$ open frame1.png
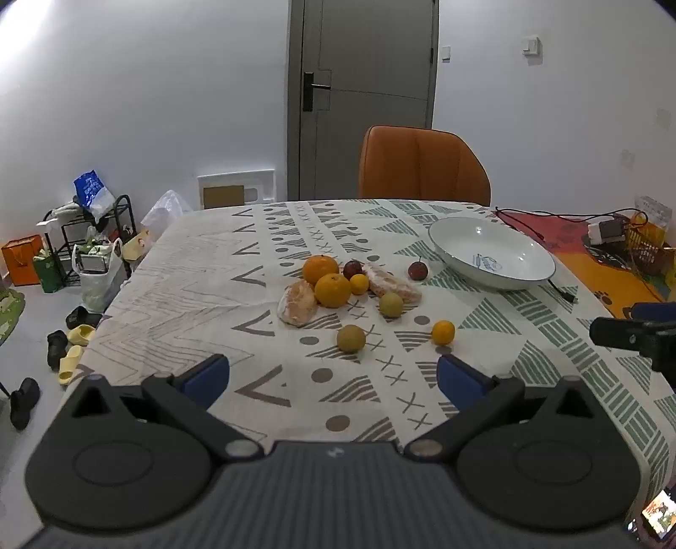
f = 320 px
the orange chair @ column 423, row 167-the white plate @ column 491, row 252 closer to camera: white plate
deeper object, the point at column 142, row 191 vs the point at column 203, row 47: point at column 142, row 191
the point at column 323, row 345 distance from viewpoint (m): 0.29
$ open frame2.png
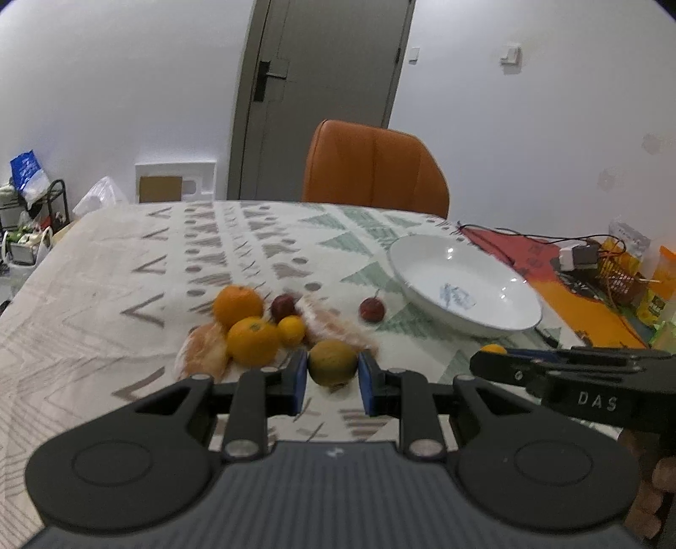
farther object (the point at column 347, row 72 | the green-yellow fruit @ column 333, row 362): point at column 347, row 72
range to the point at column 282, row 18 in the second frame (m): 1.18
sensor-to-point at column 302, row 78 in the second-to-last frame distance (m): 1.47
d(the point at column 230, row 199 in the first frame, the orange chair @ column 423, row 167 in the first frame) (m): 1.18
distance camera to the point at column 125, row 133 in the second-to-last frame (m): 1.38
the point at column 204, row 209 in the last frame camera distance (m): 0.46
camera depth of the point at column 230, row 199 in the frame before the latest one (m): 1.71
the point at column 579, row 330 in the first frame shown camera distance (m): 0.31
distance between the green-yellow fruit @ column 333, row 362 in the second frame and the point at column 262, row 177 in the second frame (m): 1.68
